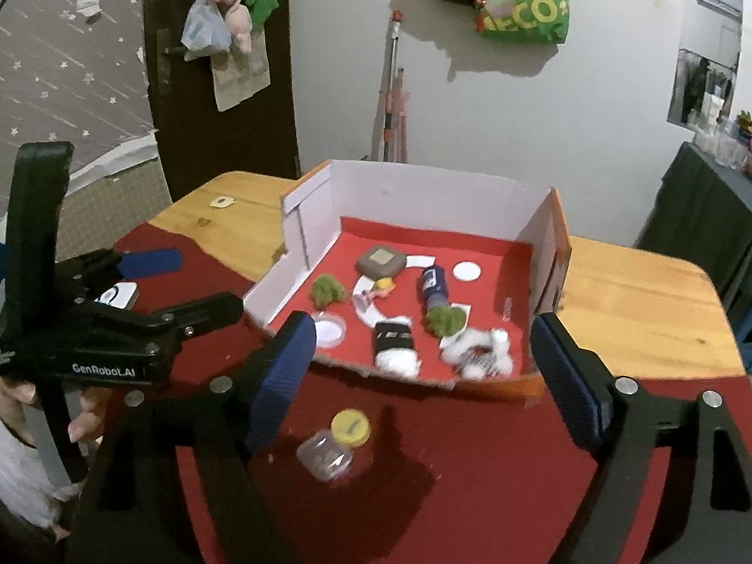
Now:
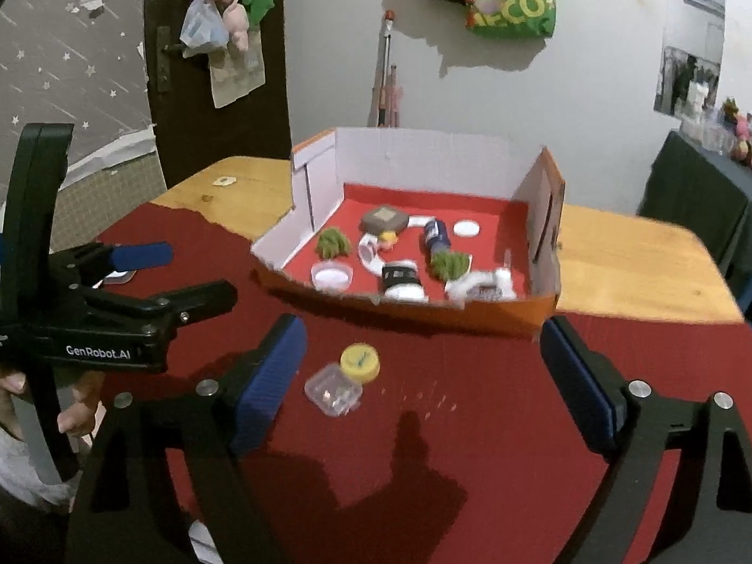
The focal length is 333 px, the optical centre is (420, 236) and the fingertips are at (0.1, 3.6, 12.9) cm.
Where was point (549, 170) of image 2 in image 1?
[556, 220]
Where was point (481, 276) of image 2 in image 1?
[477, 335]
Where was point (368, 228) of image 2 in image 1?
[364, 271]
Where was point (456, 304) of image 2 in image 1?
[448, 381]
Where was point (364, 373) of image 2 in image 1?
[353, 440]
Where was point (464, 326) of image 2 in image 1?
[457, 394]
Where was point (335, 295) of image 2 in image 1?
[325, 363]
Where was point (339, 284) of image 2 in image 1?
[330, 343]
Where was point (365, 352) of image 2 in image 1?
[355, 420]
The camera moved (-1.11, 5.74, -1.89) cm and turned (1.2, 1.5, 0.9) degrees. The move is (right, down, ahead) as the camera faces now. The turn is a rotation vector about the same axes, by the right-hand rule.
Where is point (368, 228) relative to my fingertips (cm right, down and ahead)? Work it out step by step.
Match in image 1: (364, 271)
Lens distortion: small
With the camera's turn undone = (364, 271) rotated by (-1.2, -1.5, -0.9) degrees = (355, 279)
Disparity in y = 279 - 228 = 51 px
Pixels from centre = 279 - 236 = 43 px
Depth = (focal length × move down - pixels from centre × move ahead) / disparity = (333 × 5.74 - 43 × (-1.89)) / 51 = (1911.42 - (-81.27)) / 51 = 1992.69 / 51 = 39.1 cm
Right of the camera = (x - centre x) × depth / focal length = (368 - 420) × 39.1 / 333 = -6.1 cm
Down from the camera = (y - centre y) × depth / focal length = (228 - 236) × 39.1 / 333 = -0.9 cm
From the fingertips = (right, down, depth) - fingertips = (-6.1, -0.9, 39.1) - (0.1, 3.6, 12.9) = (-6.2, -4.5, 26.2) cm
Between the fingers? no
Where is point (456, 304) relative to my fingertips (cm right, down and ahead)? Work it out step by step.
Match in image 1: (448, 381)
Lens distortion: too large to triangulate
Depth by eye ≈ 23.0 cm
Right of the camera ≈ 2.5 cm
Down from the camera ≈ 4.9 cm
From the fingertips = (right, down, depth) - fingertips = (2.5, 4.9, 23.0) - (0.1, 3.6, 12.9) = (2.4, 1.3, 10.1) cm
Between the fingers? no
